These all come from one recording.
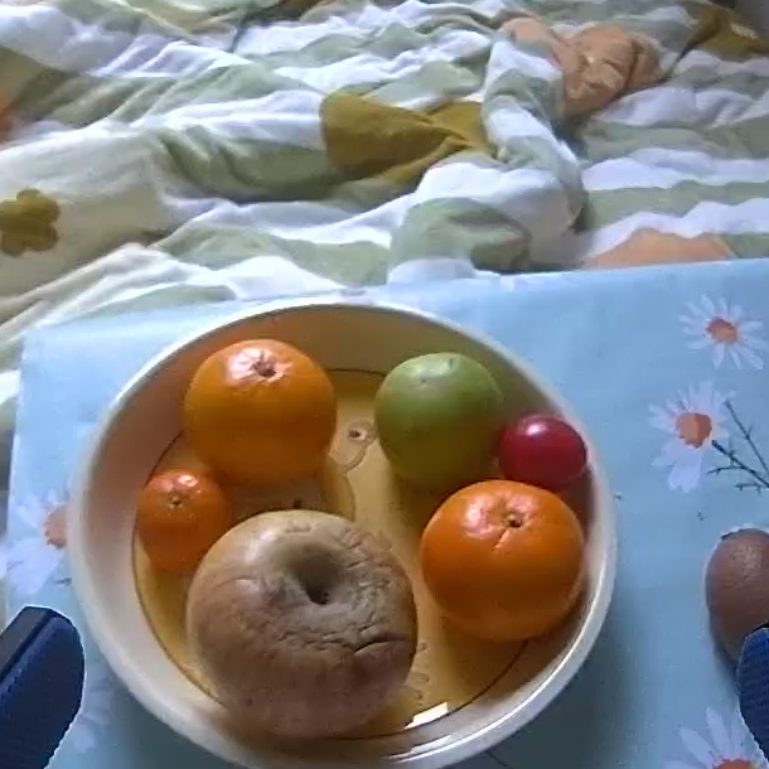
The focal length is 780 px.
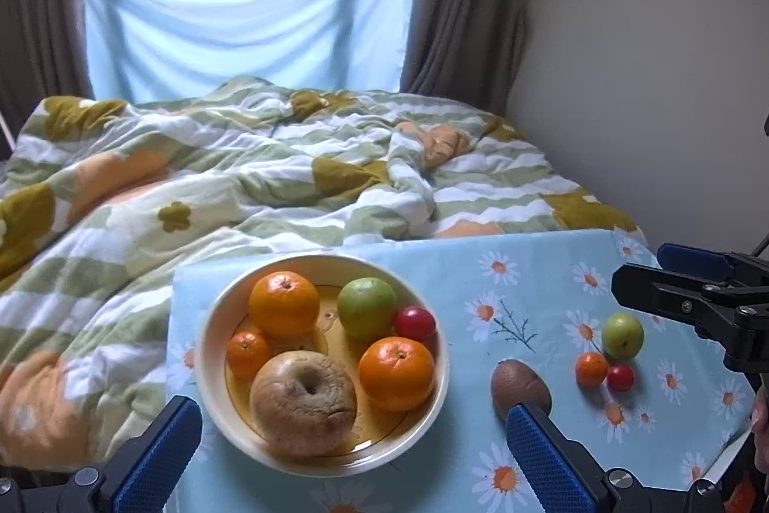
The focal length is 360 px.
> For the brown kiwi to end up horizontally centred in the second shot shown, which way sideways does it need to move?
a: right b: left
b
